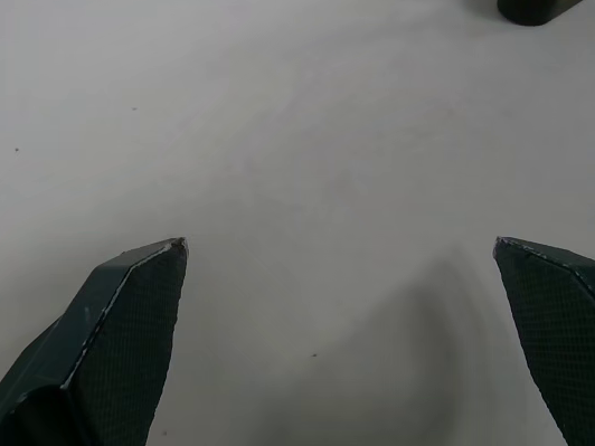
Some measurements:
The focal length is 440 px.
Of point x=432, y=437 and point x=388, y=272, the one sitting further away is point x=388, y=272.
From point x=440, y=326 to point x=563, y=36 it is 12.5 cm.
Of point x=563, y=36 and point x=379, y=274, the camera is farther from point x=563, y=36.
